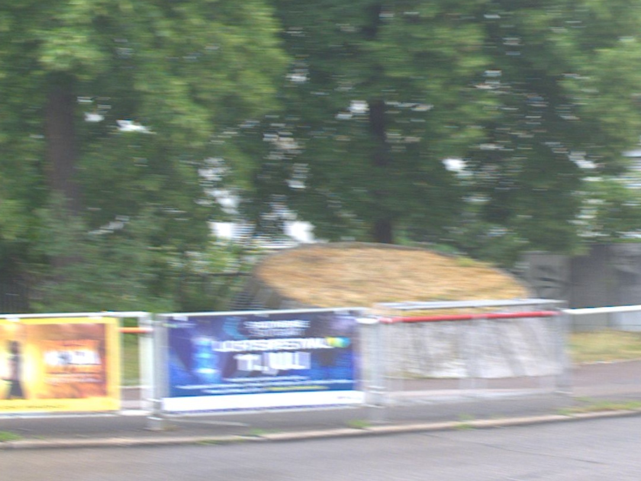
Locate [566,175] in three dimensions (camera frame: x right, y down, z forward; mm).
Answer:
(3829, -1009, 31552)

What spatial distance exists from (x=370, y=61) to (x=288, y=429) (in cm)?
1302

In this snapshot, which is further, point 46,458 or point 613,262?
point 613,262

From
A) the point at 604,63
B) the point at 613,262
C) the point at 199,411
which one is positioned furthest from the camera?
the point at 613,262

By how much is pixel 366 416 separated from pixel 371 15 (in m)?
12.8

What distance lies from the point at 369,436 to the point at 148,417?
7.37 ft

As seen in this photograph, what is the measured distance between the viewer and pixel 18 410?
18.3 meters

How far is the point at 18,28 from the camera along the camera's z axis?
22582 millimetres

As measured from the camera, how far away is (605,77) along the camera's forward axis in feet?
97.9

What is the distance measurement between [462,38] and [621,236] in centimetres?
706

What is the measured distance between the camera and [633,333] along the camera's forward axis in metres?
27.6

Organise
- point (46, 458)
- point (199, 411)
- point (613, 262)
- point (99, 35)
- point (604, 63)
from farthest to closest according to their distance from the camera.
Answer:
point (613, 262) → point (604, 63) → point (99, 35) → point (199, 411) → point (46, 458)

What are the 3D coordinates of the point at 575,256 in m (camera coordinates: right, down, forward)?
(4.34, 0.27, 34.54)

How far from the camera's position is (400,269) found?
2542 cm

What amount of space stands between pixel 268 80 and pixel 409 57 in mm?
4249

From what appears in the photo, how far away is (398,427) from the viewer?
721 inches

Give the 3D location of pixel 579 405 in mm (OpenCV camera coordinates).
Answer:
(2500, 1578, 19509)

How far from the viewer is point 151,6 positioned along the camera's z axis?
922 inches

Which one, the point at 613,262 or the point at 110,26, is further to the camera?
the point at 613,262

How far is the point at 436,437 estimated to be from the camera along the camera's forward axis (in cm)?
1750

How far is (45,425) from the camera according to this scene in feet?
60.2

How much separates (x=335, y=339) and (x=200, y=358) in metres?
1.27

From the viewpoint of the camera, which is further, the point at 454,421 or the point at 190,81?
the point at 190,81
